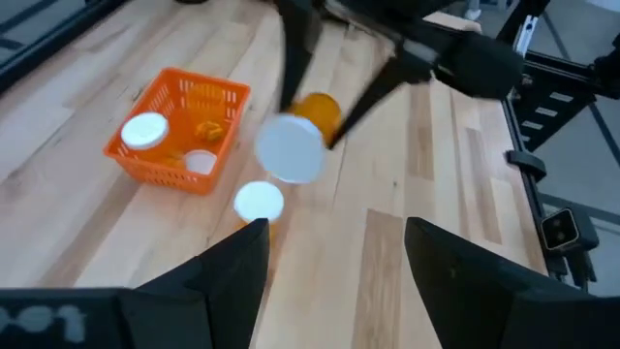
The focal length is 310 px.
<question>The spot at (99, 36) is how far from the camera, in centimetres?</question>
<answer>49.7 cm</answer>
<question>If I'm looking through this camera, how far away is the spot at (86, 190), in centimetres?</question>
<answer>34.0 cm</answer>
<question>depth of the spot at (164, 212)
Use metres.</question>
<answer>0.340 m</answer>
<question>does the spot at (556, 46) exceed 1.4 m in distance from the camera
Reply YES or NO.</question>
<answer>YES</answer>
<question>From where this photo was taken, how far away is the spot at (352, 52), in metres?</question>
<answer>0.595 m</answer>
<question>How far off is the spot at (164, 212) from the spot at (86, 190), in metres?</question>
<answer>0.089 m</answer>
